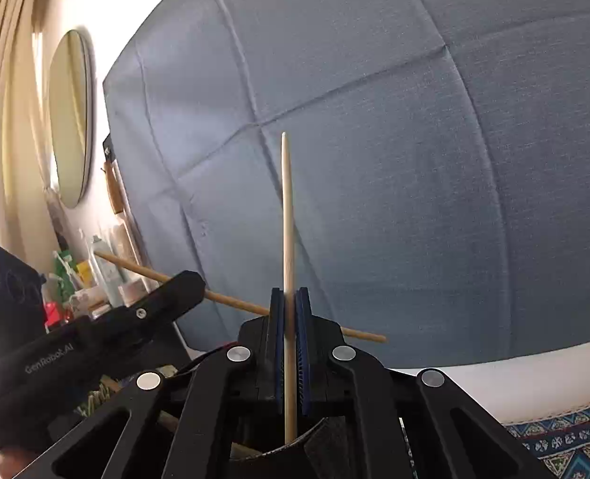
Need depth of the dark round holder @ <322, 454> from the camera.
~0.085 metres
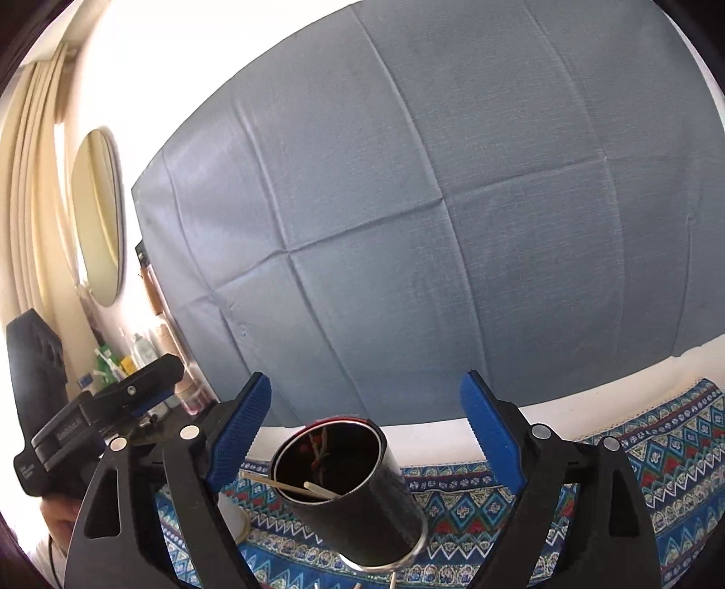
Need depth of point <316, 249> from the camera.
~0.346 metres
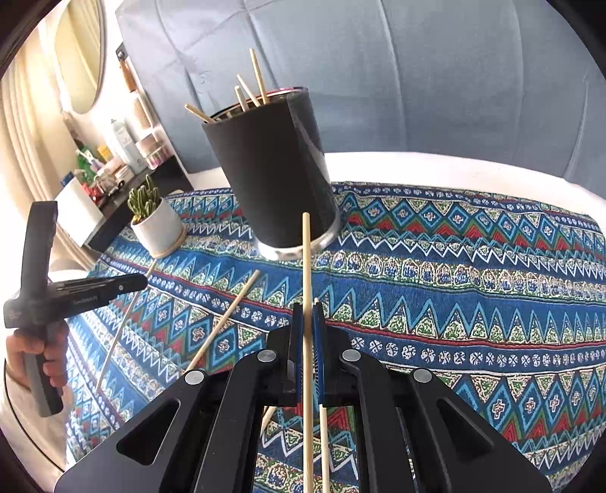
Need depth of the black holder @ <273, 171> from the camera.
~0.192 metres
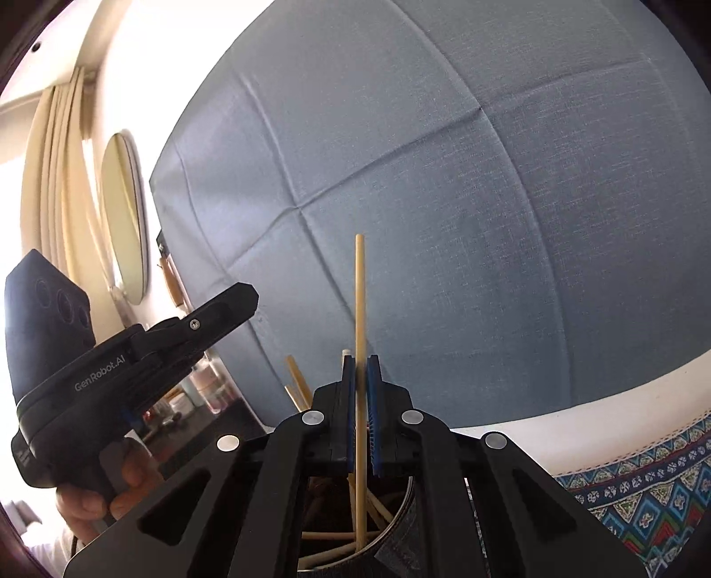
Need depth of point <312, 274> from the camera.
~0.304 metres
